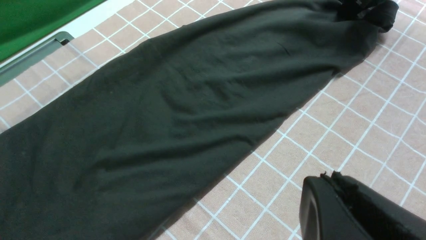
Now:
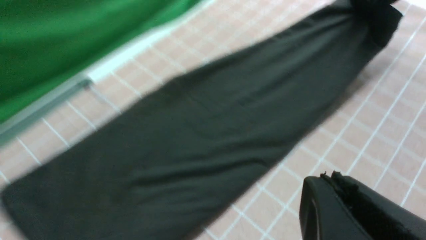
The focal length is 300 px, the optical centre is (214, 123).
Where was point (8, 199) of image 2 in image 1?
out of view
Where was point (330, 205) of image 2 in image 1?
on the gripper
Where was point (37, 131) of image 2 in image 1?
[8, 92]
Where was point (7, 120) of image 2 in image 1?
out of view
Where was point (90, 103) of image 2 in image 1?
[69, 61]
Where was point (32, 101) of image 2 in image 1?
[1, 57]
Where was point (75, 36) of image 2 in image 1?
out of view
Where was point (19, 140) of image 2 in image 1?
out of view
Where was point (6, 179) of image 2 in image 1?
out of view
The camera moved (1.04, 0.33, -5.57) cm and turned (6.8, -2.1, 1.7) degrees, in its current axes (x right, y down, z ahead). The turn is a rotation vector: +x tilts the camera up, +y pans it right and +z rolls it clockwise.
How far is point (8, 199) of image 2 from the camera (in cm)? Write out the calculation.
Same point in image 1: out of view, so can't triangulate
Estimated depth ≈ 44.5 cm
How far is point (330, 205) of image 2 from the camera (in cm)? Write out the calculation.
Same point in image 1: it moves with the camera, so can't triangulate
Estimated depth ≈ 9.5 cm
